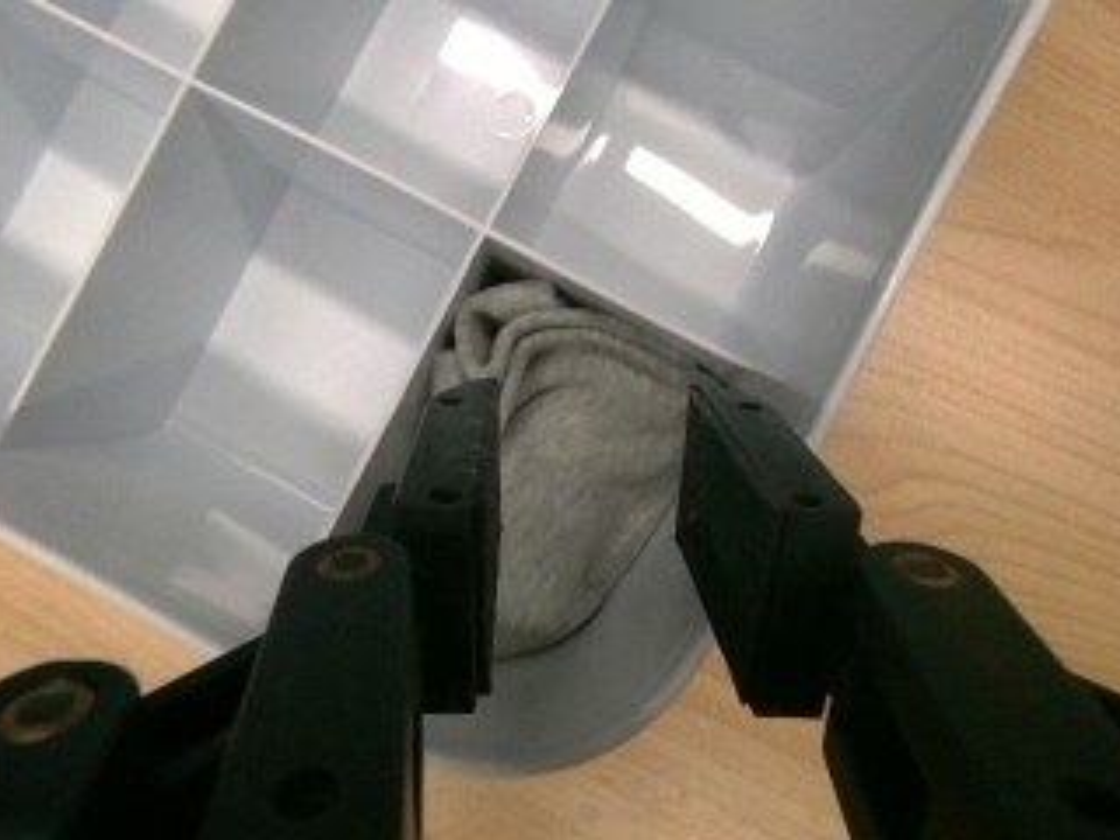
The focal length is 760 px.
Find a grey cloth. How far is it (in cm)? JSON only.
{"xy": [589, 376], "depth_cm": 15.3}
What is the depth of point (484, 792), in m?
0.189
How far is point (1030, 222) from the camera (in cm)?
18.8
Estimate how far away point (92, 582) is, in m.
0.112
